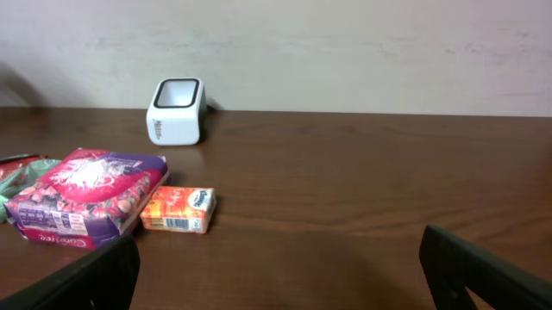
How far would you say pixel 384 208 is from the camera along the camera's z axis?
0.345 meters

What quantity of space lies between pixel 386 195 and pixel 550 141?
0.360 metres

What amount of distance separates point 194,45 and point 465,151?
0.529 meters

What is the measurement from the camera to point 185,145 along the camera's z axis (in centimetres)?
48.6

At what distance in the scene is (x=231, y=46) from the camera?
1.814 ft

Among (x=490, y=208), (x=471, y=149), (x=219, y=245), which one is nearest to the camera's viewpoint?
(x=219, y=245)

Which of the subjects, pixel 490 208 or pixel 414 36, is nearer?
pixel 490 208

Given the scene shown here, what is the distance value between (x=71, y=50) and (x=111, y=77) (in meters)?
0.092

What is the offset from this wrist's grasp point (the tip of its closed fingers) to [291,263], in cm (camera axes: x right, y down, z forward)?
(1.8, 7.6, 18.5)

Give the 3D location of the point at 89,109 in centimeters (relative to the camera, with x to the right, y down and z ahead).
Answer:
(-42.6, -10.2, 64.1)

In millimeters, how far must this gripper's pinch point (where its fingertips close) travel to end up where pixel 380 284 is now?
211

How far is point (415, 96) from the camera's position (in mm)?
574

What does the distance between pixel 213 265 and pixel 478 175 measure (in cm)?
38.5

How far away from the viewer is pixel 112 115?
609 millimetres

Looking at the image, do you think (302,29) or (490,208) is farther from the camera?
(302,29)

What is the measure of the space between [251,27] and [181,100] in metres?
0.195

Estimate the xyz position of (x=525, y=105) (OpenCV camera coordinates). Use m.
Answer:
(0.515, -0.098, 0.565)

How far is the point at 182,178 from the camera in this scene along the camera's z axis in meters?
0.405

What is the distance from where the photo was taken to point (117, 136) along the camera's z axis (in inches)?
20.61

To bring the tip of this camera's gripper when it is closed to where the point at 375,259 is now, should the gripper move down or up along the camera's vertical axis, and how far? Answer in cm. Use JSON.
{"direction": "down", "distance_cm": 7.3}

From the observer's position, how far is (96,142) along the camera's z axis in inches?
19.88

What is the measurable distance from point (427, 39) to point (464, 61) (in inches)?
3.50

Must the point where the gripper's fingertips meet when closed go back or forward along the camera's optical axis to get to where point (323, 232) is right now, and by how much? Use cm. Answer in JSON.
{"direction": "forward", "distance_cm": 22.0}

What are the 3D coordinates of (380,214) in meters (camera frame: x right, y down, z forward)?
(0.129, 0.074, 0.336)

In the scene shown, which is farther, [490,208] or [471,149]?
[471,149]

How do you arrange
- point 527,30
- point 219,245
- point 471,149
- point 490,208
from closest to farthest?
point 219,245, point 490,208, point 471,149, point 527,30

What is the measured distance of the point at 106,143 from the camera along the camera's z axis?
0.501 m
